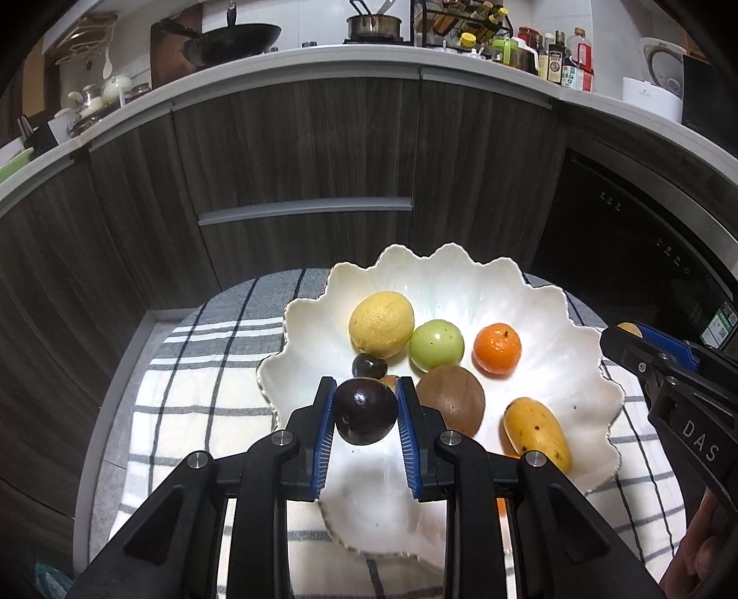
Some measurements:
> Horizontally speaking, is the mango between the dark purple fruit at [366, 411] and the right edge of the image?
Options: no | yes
yes
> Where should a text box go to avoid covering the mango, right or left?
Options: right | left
left
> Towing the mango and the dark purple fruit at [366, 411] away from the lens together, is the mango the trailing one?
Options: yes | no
no
